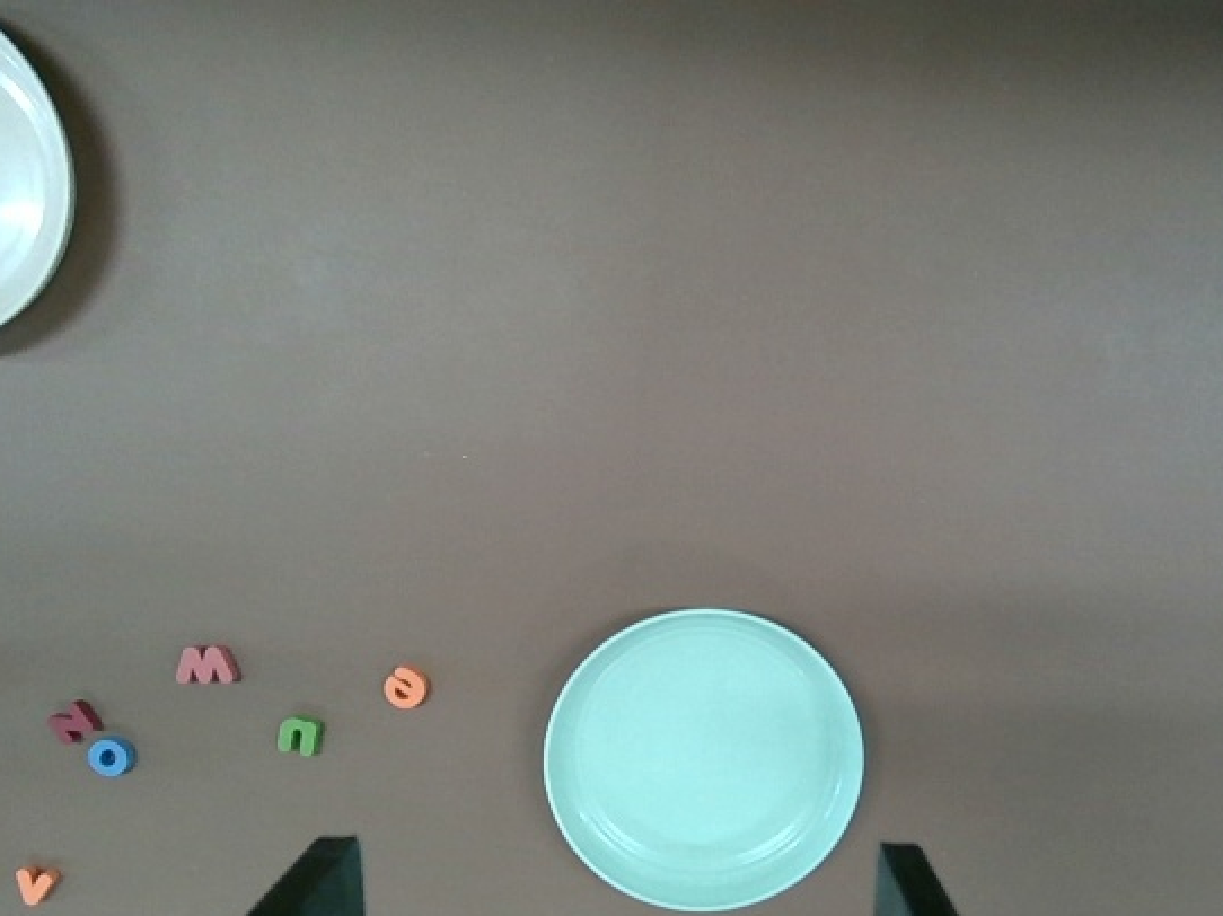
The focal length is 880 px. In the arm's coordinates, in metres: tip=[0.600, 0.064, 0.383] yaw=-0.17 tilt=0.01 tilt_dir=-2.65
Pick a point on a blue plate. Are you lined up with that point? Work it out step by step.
Blue plate: pixel (707, 745)
Spot straight below the gripper: (667, 564)
Gap right in the picture ≈ 0.024 m
Gap up in the picture ≈ -0.117 m
Picture right, in the arm's axes = (cos(yaw), sin(yaw)) = (cos(-0.17), sin(-0.17)) = (0.986, -0.169)
Picture up, in the arm's axes = (-sin(yaw), cos(yaw)) = (0.169, 0.986)
Move = gap right * picture right + gap up * picture up = 0.024 * (0.986, -0.169) + (-0.117) * (0.169, 0.986) = (0.004, -0.119) m
New position = tip + move = (0.600, 0.064) + (0.004, -0.119) = (0.604, -0.055) m
Length of the move = sqrt(0.004^2 + (-0.119)^2) = 0.119 m
Lined up (within 0.02 m)? 0.119 >= 0.02, so no
